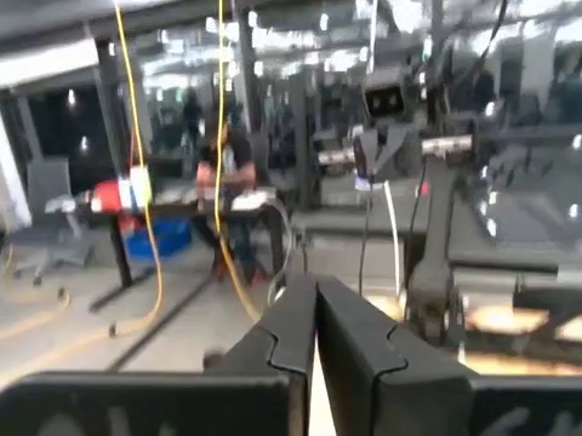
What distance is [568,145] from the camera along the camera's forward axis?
336.9 cm

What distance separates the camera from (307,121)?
3.957ft

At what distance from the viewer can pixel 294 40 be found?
3.460 metres

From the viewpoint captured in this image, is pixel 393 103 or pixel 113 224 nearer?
pixel 393 103

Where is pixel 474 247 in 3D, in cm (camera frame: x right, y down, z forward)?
(49.3, 8.0, 107.1)

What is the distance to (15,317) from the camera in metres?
2.840

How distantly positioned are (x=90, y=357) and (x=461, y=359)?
87.89 inches

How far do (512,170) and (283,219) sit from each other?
2.365 m

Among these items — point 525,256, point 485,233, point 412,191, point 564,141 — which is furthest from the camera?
point 564,141

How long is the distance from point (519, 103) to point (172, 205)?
9.782 ft

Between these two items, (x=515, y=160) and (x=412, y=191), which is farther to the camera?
(x=515, y=160)

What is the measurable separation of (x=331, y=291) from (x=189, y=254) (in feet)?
12.207

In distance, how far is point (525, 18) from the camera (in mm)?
3188

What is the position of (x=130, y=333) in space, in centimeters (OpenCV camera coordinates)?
(-104.8, 75.4, 250.3)

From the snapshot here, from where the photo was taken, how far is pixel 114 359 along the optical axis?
7.415ft

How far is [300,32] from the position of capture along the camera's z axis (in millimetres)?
3432

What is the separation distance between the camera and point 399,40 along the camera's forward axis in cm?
331.5

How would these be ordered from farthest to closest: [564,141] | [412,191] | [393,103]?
1. [564,141]
2. [412,191]
3. [393,103]

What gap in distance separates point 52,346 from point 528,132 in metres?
4.003

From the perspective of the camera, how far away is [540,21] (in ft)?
10.394

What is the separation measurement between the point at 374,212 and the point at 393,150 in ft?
2.622

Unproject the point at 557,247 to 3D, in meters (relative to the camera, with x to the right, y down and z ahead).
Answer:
(0.674, 0.075, 1.013)

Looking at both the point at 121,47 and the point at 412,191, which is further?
the point at 121,47
